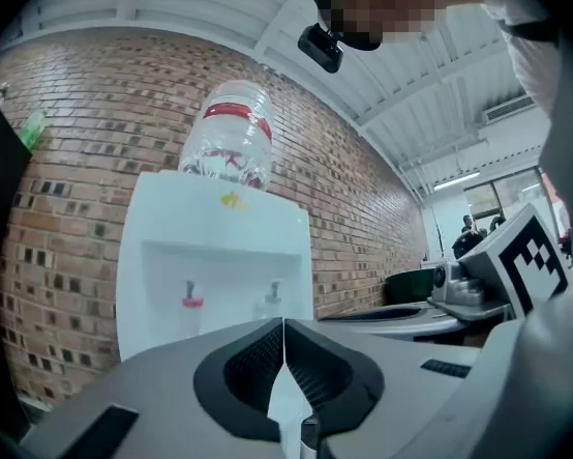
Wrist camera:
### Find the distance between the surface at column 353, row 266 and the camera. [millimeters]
962 mm.

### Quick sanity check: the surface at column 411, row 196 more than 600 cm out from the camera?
no

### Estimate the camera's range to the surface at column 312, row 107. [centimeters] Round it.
121 cm from the camera.

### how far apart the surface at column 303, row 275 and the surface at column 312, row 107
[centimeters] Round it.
About 153 cm.

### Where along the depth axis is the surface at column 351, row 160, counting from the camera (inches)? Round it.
It's 53 in away.

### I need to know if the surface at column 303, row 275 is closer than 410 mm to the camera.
yes

